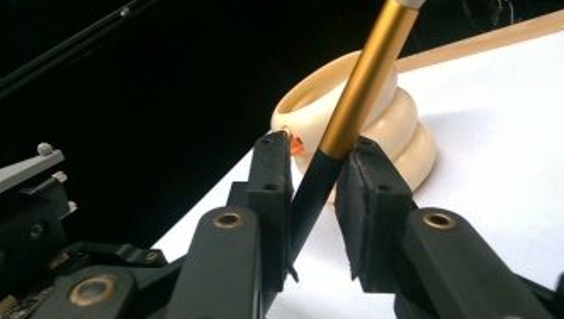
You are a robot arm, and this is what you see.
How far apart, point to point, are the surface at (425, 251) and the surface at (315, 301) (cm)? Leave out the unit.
19.3
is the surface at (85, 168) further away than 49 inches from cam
No
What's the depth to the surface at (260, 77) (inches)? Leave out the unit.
50.5
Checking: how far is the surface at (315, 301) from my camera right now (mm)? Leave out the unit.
242
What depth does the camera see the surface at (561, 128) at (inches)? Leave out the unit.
9.2
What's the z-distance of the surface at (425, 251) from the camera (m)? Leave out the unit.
0.065
